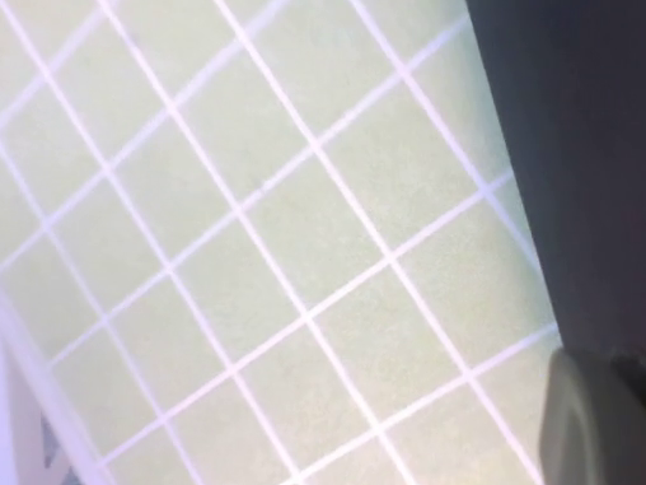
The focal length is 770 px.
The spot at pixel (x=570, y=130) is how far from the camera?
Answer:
It's about 22.2 centimeters away.
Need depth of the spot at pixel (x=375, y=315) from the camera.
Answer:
It's 26.6 centimeters away.
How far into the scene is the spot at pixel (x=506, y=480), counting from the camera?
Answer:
Maybe 25.4 centimeters.
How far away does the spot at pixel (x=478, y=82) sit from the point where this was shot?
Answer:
Maybe 24.4 centimeters.
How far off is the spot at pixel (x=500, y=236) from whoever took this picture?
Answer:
24.6 centimeters or so.
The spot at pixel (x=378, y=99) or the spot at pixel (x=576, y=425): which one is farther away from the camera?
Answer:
The spot at pixel (x=378, y=99) is the more distant one.
